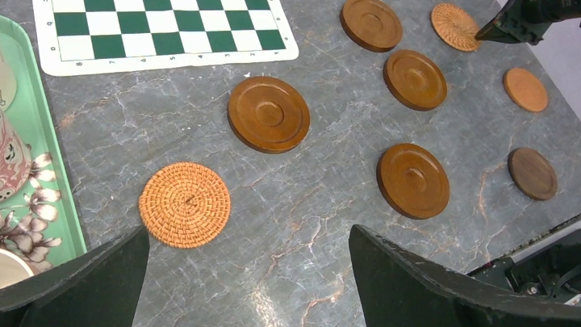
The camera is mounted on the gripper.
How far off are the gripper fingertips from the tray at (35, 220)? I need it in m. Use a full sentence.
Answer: The tray at (35, 220) is located 0.285 m from the end effector's fingertips.
